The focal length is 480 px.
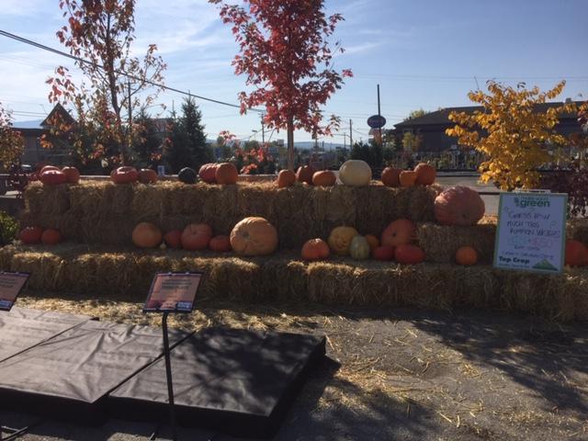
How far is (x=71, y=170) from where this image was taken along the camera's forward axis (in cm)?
783

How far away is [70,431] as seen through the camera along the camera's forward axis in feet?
10.3

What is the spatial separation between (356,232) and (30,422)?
4.26m

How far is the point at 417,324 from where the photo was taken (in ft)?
16.1

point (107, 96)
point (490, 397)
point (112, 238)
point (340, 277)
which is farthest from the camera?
point (107, 96)

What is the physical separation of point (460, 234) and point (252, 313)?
260cm

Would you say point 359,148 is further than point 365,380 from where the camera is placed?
Yes

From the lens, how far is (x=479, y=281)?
517 centimetres

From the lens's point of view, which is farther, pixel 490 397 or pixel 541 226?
pixel 541 226

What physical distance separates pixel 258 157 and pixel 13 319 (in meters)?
5.01

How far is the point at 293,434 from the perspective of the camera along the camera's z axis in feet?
9.93

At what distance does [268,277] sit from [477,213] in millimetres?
2651

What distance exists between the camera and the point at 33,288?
6.47 meters

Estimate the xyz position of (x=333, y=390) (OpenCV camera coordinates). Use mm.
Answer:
(288, 1248, 3549)

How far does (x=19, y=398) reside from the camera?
3.29 meters

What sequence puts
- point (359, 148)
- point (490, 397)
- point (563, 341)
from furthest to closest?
point (359, 148) > point (563, 341) > point (490, 397)

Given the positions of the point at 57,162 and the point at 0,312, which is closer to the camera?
the point at 0,312

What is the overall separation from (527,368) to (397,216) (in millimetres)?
2907

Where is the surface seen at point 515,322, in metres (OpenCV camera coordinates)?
(2.25, 1.03, 4.88)

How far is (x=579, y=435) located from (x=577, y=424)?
136mm

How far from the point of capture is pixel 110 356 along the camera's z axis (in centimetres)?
383

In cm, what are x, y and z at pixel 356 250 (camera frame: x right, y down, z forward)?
(79, 38, 611)

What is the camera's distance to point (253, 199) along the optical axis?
6.80 meters
